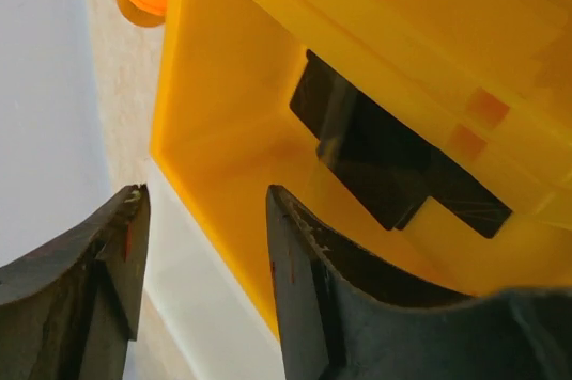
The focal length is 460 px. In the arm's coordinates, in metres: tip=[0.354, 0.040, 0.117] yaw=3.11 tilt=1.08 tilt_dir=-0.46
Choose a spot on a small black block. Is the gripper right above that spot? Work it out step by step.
Small black block: at (384, 151)
Going straight down, the gripper lands at: (398, 129)
Gap right in the image ≈ -0.005 m
Gap up in the image ≈ -0.013 m
Image right, in the arm's axes = (cos(yaw), sin(yaw)) = (cos(3.11), sin(3.11)) = (-1.000, 0.032)
Image up, in the arm's axes = (-sin(yaw), cos(yaw)) = (-0.032, -1.000)
Move = gap right × image right + gap up × image up = -0.005 × (-1.000, 0.032) + (-0.013) × (-0.032, -1.000) = (0.005, 0.013) m
Target = tip + move = (0.354, 0.040) + (0.005, 0.013) = (0.359, 0.053) m
Distance to move = √(0.005² + 0.013²) = 0.014 m
Lined up (within 0.02 m)? 0.014 < 0.02, so yes
